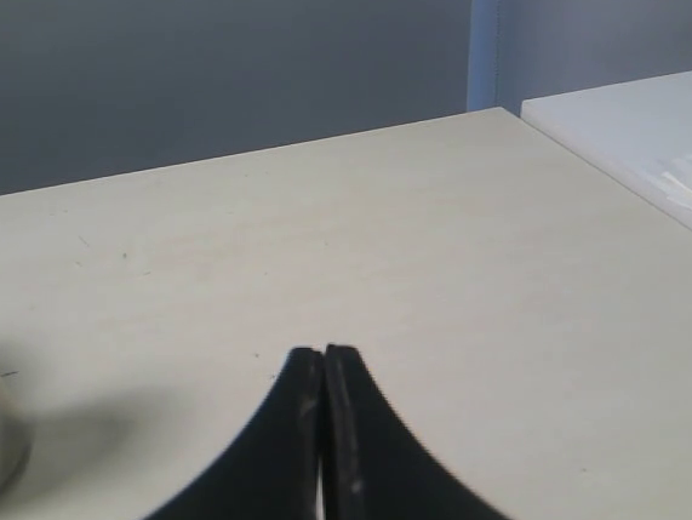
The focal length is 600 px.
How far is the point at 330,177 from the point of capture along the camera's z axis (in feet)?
1.984

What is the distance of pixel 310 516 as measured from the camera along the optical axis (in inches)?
2.58

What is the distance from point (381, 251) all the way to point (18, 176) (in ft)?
2.085

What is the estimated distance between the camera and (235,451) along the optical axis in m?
0.080

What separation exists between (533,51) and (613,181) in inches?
22.46

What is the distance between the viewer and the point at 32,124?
829 mm

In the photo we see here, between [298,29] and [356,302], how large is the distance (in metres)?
0.592

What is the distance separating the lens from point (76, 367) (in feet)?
1.320

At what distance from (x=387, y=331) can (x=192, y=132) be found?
24.37 inches

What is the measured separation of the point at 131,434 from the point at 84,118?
24.99 inches

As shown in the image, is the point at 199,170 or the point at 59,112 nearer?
the point at 199,170

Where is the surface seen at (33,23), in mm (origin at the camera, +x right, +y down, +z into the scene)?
(-412, -312, 768)

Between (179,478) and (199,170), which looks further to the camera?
(199,170)

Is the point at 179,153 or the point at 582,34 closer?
the point at 179,153

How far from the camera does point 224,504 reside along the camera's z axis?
6.7cm

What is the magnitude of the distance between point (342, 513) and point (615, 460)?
0.293 m

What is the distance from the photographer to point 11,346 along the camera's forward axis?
42.6cm

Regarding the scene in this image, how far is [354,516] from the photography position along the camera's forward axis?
0.214 feet

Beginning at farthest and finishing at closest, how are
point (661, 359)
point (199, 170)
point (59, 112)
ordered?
1. point (59, 112)
2. point (199, 170)
3. point (661, 359)

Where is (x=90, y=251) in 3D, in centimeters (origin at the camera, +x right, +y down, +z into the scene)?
(-22.5, -0.8, 52.2)

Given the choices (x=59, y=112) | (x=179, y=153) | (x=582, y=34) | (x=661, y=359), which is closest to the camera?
(x=661, y=359)

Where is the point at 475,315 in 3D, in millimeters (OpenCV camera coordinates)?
(88, 38, 414)

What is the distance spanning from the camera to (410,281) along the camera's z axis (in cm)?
45.2
